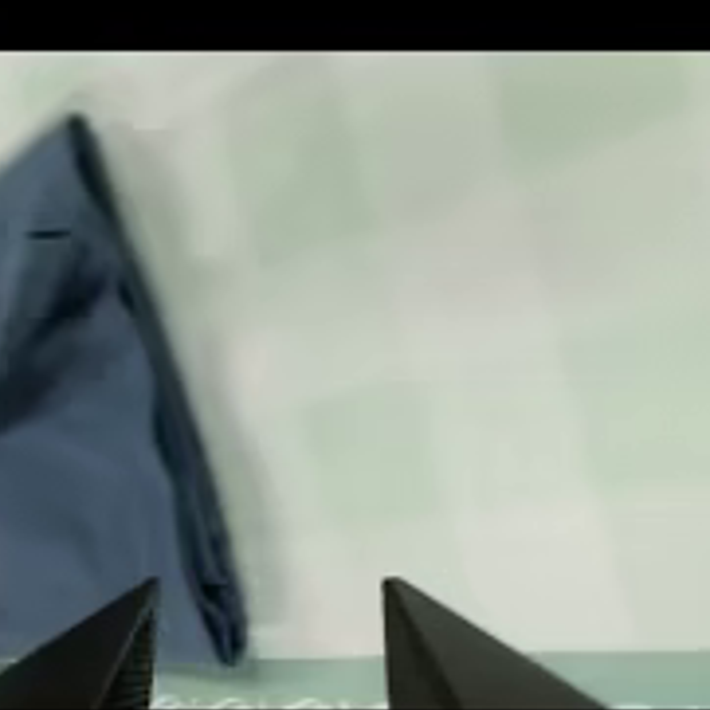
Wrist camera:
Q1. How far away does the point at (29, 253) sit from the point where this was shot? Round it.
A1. approx. 31 cm

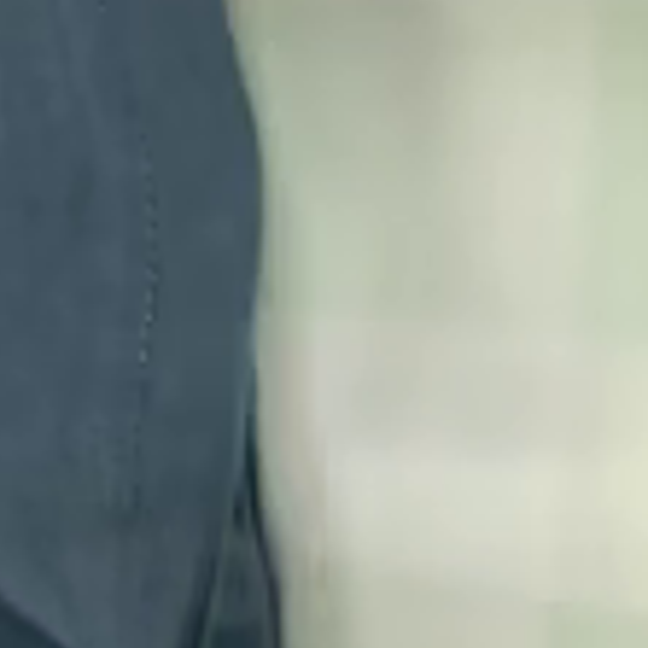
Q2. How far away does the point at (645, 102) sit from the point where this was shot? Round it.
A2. approx. 17 cm

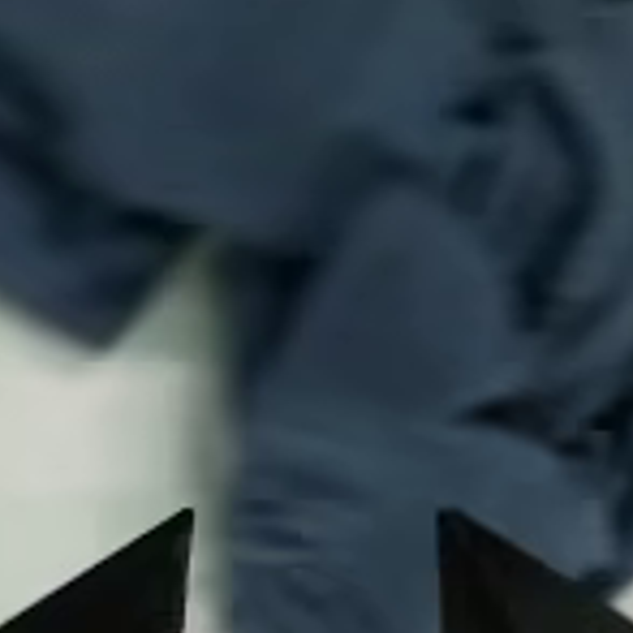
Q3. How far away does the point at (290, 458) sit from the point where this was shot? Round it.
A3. approx. 33 cm

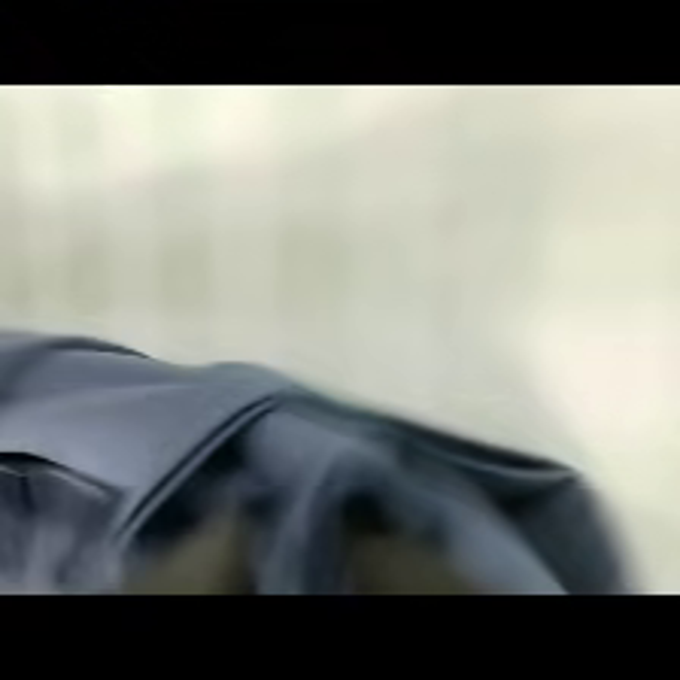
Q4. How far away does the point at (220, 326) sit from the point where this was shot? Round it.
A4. approx. 33 cm

